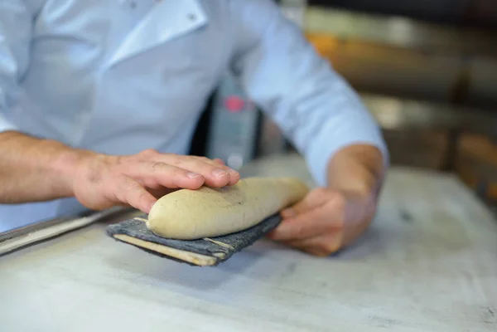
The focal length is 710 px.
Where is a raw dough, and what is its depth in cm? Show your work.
Pixel: (223, 207)
Opposite edges: (147, 224), (307, 187)
Size in pixels = √((307 - 147)² + (224 - 187)²) = 164 px
Real size ≈ 18.5 cm
Depth = focal length × real size / size in pixels = 710 × 18.5 / 164 = 80.1 cm
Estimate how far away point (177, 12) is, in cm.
109.7
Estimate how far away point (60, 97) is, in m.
1.08
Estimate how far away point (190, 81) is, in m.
1.18
